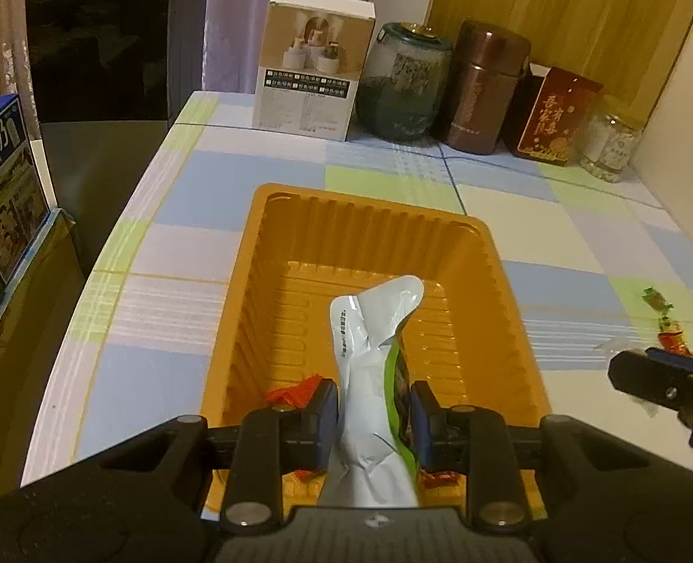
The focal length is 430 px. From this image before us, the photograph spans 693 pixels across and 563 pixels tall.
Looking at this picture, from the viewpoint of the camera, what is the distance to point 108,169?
0.796m

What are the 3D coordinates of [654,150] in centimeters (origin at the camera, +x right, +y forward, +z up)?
(61.4, 68.6, 26.7)

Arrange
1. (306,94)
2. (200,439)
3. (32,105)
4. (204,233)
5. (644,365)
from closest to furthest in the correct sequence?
1. (200,439)
2. (644,365)
3. (204,233)
4. (306,94)
5. (32,105)

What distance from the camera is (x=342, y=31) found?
0.470 metres

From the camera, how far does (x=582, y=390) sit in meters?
0.347

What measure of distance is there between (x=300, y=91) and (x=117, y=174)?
506mm

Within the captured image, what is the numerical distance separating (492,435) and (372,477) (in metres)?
0.048

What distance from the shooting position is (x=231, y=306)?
0.883 feet

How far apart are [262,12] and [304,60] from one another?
103.4cm

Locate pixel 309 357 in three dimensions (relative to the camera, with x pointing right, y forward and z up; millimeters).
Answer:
(-29, 333, -58)

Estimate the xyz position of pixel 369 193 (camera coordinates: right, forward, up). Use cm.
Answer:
(2.6, 50.8, 10.5)

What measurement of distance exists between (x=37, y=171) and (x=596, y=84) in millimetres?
1028

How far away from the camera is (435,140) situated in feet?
2.099

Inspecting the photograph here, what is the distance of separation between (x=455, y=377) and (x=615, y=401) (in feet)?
0.550

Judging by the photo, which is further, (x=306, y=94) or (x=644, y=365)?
(x=306, y=94)

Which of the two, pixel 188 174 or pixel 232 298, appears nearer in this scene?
pixel 232 298

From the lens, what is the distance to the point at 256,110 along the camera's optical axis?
1.795 feet

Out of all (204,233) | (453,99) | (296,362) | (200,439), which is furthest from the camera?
(453,99)

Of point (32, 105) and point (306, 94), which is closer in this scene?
point (306, 94)

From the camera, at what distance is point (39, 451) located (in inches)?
9.03

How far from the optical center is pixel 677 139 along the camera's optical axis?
61.9 cm

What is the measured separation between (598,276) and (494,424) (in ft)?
1.547

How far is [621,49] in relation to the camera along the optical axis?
1.924 ft
